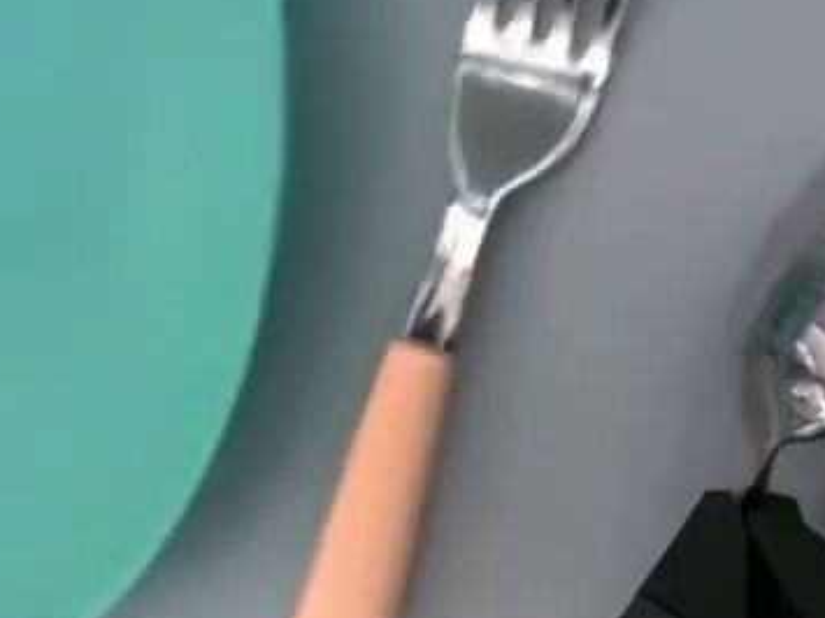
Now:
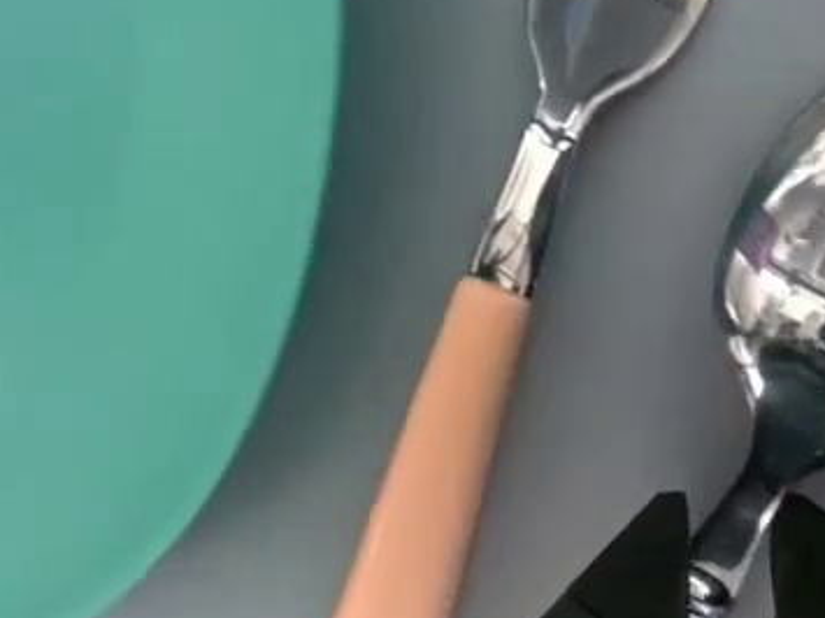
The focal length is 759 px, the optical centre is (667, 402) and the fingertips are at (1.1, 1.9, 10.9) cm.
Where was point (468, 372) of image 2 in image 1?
[402, 418]
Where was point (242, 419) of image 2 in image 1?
[206, 452]
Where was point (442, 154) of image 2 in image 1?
[373, 240]
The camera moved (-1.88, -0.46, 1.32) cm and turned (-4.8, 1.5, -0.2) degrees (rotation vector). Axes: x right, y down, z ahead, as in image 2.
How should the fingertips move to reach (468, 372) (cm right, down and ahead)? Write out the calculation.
Same point in image 1: (402, 418)
Lens distortion: small
Corrected for the turn = (402, 418) rotated by (4.8, -1.5, 0.2) degrees = (379, 353)
Shift in x = 379 - 468 = -89 px
Pixels from centre = 379 - 667 = -288 px
Depth = (focal length · move right - pixels from centre · move ahead) / shift = (759 · (-1.88) - (-288) · 1.32) / (-89) = (-1426.92 - (-380.16)) / (-89) = -1046.76 / (-89) = 11.8 cm
Right of the camera = (x - centre x) · depth / focal length = (468 - 667) · 11.8 / 759 = -3.1 cm
Down from the camera = (y - centre y) · depth / focal length = (372 - 402) · 11.8 / 759 = -0.5 cm
Offset = (right, down, depth) - fingertips = (-3.1, -0.5, 11.8) - (1.1, 1.9, 10.9) = (-4.2, -2.4, 0.9) cm
Between the fingers? no
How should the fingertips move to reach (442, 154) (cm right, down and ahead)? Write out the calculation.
Same point in image 1: (373, 240)
Lens distortion: small
Corrected for the turn = (373, 240) rotated by (4.8, -1.5, 0.2) degrees = (344, 169)
Shift in x = 344 - 442 = -98 px
Pixels from centre = 344 - 667 = -323 px
Depth = (focal length · move right - pixels from centre · move ahead) / shift = (759 · (-1.88) - (-323) · 1.32) / (-98) = (-1426.92 - (-426.36)) / (-98) = -1000.56 / (-98) = 10.2 cm
Right of the camera = (x - centre x) · depth / focal length = (442 - 667) · 10.2 / 759 = -3.0 cm
Down from the camera = (y - centre y) · depth / focal length = (154 - 402) · 10.2 / 759 = -3.3 cm
Offset = (right, down, depth) - fingertips = (-3.0, -3.3, 10.2) - (1.1, 1.9, 10.9) = (-4.1, -5.2, -0.7) cm
Between the fingers? no
